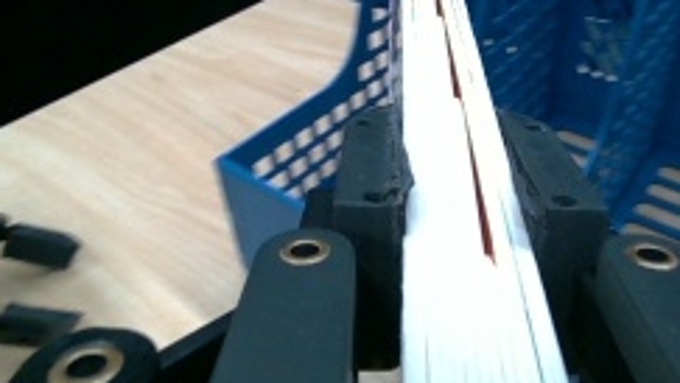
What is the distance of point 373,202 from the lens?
80 millimetres

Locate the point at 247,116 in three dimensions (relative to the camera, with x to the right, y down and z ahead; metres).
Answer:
(-0.076, -0.064, 0.518)

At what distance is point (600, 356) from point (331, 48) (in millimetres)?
552

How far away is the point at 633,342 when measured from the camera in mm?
62

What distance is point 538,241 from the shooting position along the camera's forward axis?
0.254 ft

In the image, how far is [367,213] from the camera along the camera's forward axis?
7.8 cm

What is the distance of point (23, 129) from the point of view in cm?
53.4

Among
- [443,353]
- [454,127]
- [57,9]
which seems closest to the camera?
[443,353]

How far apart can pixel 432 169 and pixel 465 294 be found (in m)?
0.025

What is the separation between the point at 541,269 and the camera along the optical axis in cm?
7.8

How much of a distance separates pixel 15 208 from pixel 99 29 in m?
0.924

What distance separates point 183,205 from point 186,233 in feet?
0.094

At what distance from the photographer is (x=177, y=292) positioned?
0.381 metres

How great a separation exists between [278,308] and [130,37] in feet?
4.546

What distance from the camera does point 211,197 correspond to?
443 millimetres

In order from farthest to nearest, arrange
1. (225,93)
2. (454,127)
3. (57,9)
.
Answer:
(57,9) → (225,93) → (454,127)

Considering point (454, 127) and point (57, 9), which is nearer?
point (454, 127)

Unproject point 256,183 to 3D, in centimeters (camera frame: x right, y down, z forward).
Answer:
(-4.1, -0.5, 31.3)

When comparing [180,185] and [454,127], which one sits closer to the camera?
[454,127]

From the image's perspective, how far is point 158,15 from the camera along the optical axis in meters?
1.367

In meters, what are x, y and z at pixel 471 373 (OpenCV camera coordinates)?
(0.014, 0.019, 0.064)

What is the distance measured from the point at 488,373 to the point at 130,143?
478mm

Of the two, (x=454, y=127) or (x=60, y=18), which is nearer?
(x=454, y=127)
